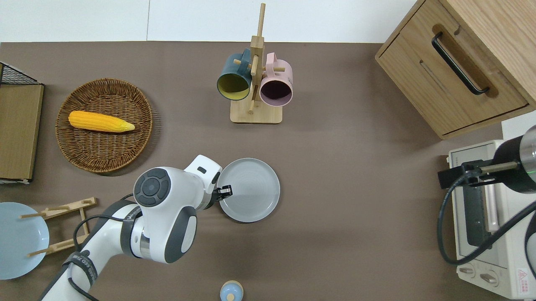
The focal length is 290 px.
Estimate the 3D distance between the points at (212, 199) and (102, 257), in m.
0.249
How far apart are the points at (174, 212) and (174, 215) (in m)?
0.006
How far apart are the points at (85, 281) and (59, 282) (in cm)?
4.3
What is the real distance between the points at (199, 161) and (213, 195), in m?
0.091
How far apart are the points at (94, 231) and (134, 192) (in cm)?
11.1
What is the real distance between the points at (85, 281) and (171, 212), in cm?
16.8
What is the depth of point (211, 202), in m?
0.698
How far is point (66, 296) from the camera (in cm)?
41.0
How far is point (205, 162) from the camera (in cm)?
65.7
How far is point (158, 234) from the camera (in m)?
0.510
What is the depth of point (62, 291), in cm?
41.8
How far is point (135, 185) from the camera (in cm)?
51.1
